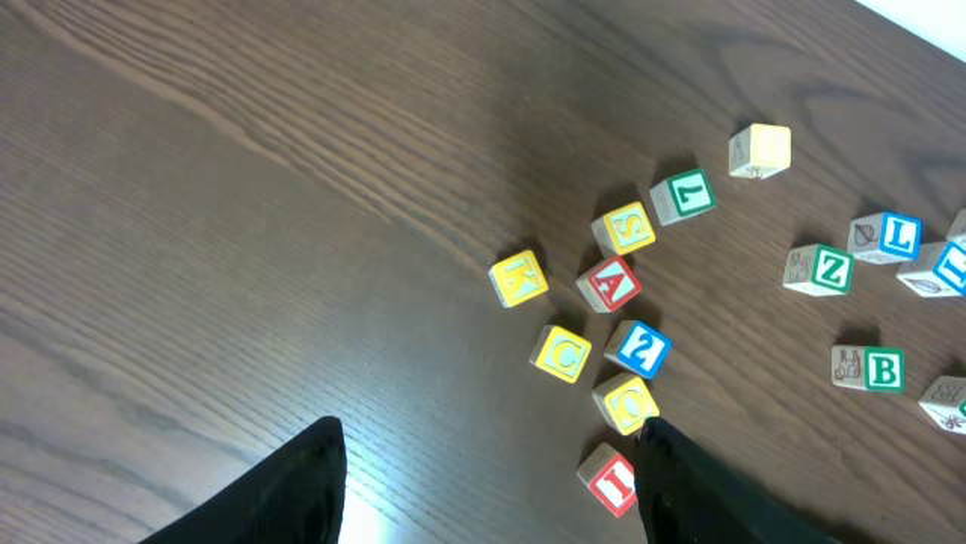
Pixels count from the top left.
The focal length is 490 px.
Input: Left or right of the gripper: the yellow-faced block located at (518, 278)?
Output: Right.
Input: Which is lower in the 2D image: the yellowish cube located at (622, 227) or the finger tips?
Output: The finger tips.
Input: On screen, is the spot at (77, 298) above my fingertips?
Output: Yes.
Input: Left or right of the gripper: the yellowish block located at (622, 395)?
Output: Right.
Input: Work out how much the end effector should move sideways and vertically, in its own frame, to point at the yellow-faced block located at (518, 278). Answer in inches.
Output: Right 0.8 inches, then down 3.0 inches.
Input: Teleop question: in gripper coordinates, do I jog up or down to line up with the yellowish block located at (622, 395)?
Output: Down.
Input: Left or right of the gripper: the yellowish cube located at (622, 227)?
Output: Right.
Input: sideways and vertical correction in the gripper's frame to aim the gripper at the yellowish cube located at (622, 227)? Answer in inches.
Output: Right 3.7 inches, then down 1.9 inches.
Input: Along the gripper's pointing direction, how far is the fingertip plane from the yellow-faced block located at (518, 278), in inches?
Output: About 8.8 inches.
